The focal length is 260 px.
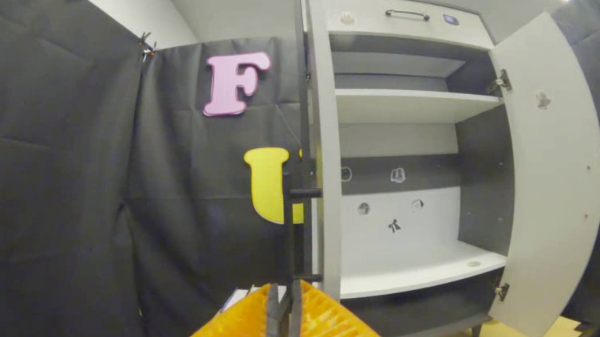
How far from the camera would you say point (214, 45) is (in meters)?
0.758

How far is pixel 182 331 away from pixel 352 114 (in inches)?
35.62

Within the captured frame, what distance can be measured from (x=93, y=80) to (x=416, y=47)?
859mm

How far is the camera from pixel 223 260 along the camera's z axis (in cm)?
66.8

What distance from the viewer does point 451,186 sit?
52.5 cm

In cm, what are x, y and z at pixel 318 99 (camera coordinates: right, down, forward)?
(1.3, -5.5, 17.1)

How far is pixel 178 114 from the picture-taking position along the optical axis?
0.712 meters

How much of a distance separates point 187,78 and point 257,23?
1993 millimetres

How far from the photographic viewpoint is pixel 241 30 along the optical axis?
91.03 inches

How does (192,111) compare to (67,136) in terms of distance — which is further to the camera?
(192,111)

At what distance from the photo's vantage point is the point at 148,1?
1.315 meters

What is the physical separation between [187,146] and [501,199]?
79.9cm

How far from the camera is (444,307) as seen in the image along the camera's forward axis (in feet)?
1.258

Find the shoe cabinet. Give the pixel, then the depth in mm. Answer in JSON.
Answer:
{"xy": [399, 16], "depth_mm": 378}

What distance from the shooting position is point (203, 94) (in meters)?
0.724

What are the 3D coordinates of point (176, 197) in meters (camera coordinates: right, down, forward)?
(-0.356, 0.100, 0.675)

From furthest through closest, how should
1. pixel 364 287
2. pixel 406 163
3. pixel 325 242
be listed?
pixel 406 163 → pixel 364 287 → pixel 325 242

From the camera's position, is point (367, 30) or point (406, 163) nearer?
point (367, 30)
